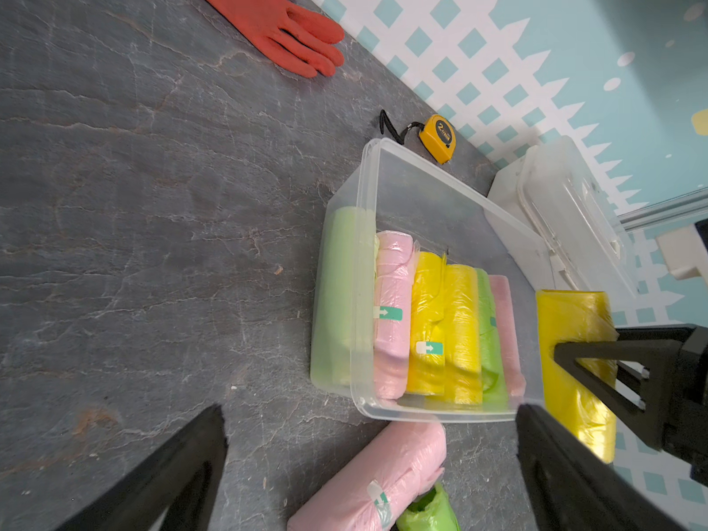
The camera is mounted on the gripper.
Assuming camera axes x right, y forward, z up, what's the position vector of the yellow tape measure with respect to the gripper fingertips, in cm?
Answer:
(10.3, 33.4, 21.1)
